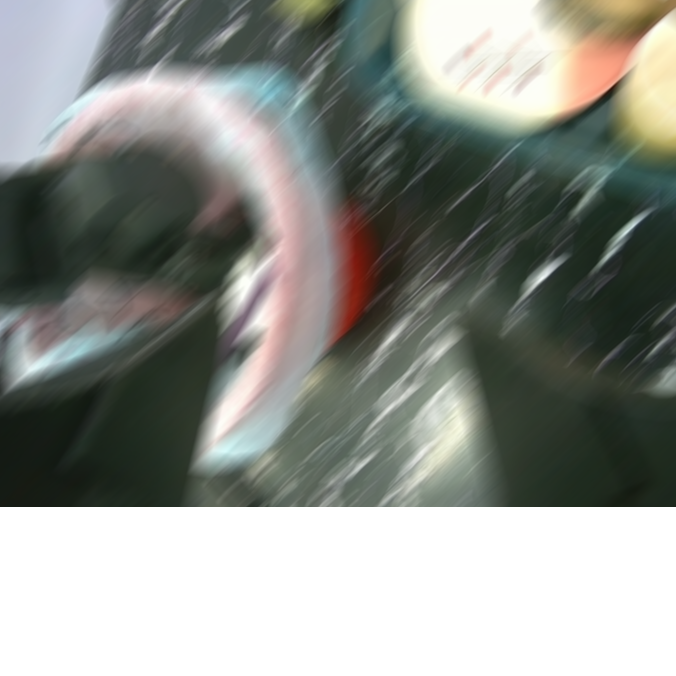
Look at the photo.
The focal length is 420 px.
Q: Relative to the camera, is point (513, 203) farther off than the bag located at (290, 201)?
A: Yes.
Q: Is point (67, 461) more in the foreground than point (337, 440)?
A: Yes.
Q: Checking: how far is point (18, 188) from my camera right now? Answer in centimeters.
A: Roughly 24.2 centimetres from the viewpoint.
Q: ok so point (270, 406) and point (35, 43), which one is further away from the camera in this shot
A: Point (35, 43) is further.
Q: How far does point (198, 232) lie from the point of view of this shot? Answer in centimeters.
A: Roughly 30.5 centimetres from the viewpoint.
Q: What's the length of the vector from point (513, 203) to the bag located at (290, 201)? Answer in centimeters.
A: Best guess: 24.1 centimetres.
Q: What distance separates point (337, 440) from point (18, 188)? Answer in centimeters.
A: Looks like 36.0 centimetres.
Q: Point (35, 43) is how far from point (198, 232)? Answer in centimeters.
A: The distance is about 57.3 centimetres.
